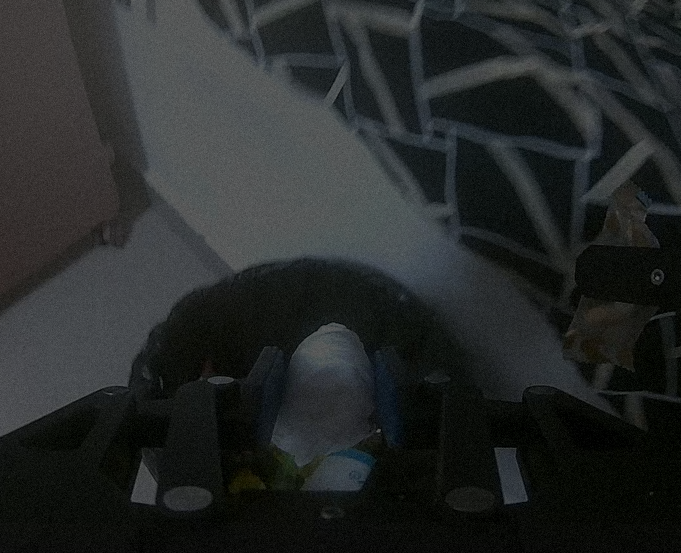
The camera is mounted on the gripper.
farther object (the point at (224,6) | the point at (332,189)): point at (332,189)
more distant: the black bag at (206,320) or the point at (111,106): point at (111,106)
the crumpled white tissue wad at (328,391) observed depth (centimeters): 13
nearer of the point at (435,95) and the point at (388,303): point at (435,95)
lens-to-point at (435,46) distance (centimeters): 25
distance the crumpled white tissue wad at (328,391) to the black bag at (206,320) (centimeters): 34
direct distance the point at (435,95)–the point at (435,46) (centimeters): 3
